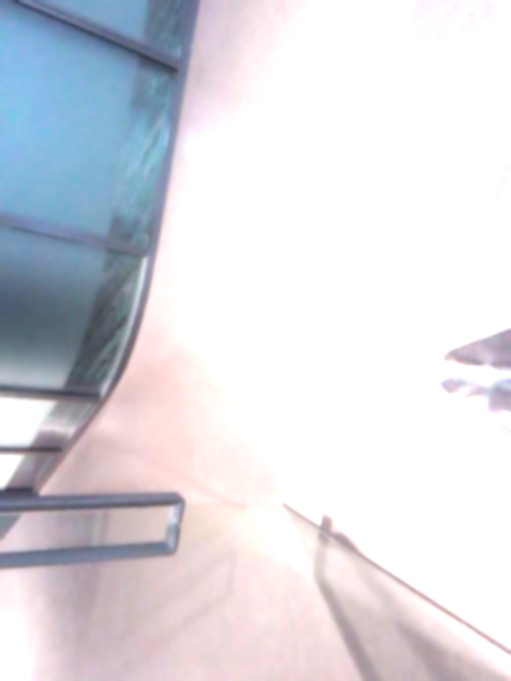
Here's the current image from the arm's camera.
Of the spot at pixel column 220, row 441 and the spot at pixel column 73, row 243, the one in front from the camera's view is the spot at pixel column 220, row 441.
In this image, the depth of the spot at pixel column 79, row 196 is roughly 8.2 ft.
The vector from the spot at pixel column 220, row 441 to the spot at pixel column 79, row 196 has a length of 4.5 ft.
